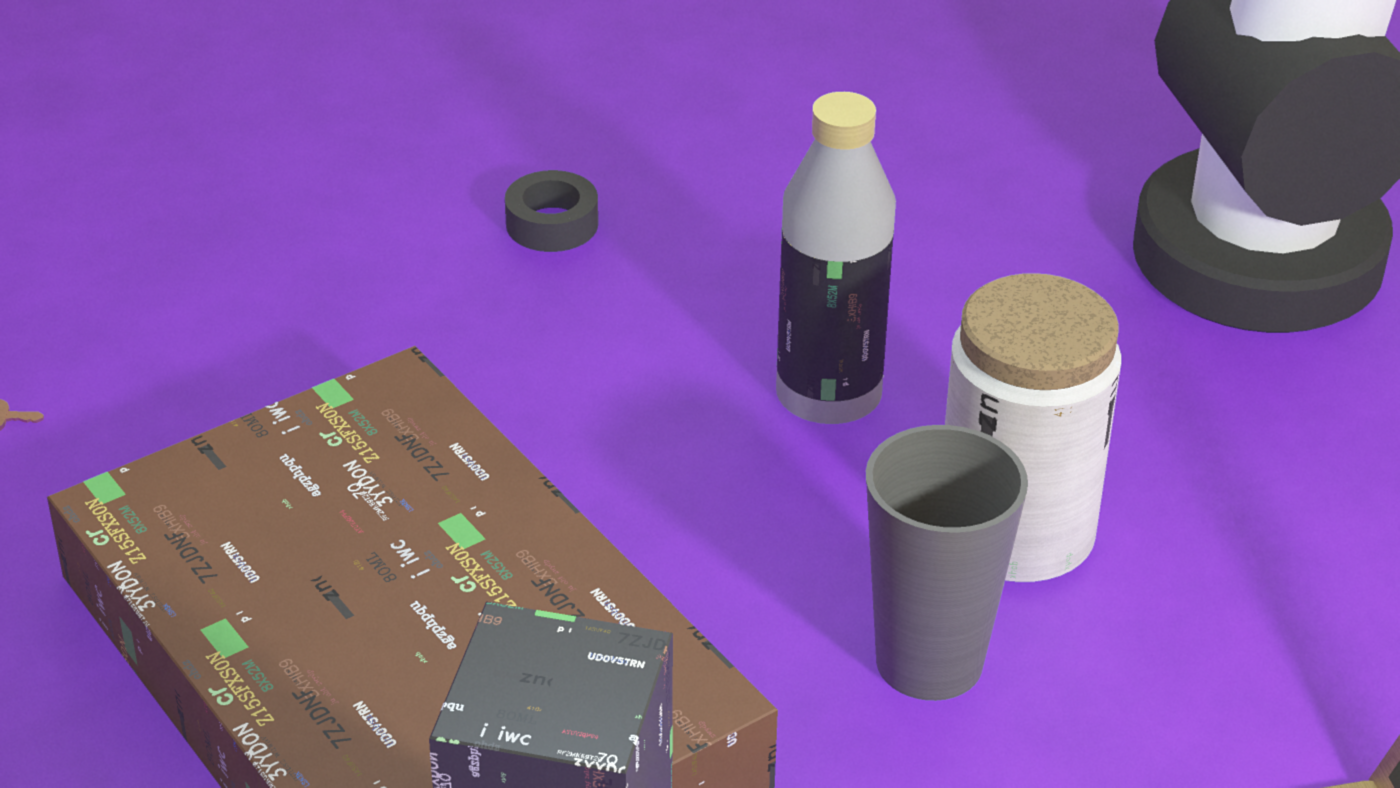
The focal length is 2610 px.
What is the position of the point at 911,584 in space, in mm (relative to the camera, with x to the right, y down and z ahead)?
(92, 83, 1133)

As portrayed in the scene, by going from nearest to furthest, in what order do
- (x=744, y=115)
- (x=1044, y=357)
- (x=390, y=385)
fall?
(x=1044, y=357) < (x=390, y=385) < (x=744, y=115)

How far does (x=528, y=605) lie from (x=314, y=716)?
4.33 inches

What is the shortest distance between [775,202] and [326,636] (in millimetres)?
454

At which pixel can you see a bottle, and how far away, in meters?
[835,268], 1.269 meters

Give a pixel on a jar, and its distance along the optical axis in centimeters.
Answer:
[1041, 405], 116.7 centimeters

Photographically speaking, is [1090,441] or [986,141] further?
[986,141]

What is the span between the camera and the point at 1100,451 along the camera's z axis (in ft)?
3.953

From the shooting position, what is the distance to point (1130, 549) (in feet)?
4.143

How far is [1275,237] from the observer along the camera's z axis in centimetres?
138.5

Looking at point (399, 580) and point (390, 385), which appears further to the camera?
point (390, 385)

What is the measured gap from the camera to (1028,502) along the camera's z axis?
1204mm

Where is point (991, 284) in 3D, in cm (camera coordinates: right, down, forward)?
(13.4, -5.0, 120.3)

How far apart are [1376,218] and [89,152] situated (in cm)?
72.8

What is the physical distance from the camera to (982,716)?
1.177 m

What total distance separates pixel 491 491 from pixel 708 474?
135mm

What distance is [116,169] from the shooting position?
1.500m

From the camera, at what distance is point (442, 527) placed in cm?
119.2

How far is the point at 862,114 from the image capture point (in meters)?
1.239
